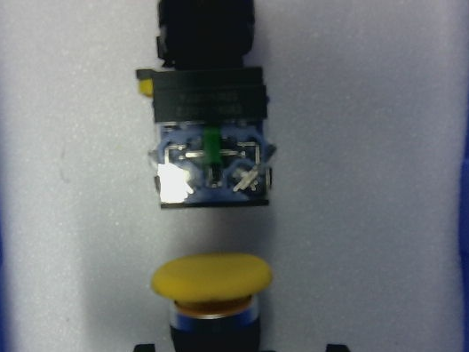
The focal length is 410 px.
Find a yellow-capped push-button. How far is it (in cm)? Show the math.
Pixel: (206, 277)
Edges: (152, 283), (271, 272)
Span in pixels = √((271 - 152)² + (283 - 272)²) = 120 px
Physical span ≈ 3.9 cm
Distance from the camera = focal length · physical span / span in pixels = 410 · 3.9 / 120 = 13.3 cm
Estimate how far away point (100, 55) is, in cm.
14.5
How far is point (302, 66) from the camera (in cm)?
14.4
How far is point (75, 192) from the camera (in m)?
0.150
